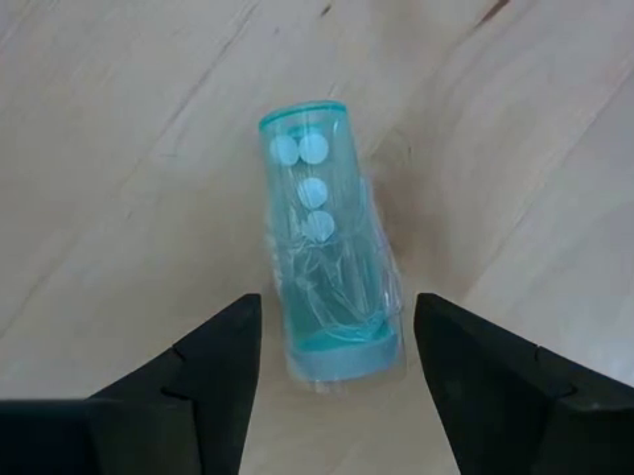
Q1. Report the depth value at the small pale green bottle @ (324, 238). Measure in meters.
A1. 0.111 m

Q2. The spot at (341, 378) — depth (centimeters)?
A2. 10.9 cm

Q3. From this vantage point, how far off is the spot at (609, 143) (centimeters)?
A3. 12.7 cm

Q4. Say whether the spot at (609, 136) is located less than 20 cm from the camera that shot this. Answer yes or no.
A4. yes

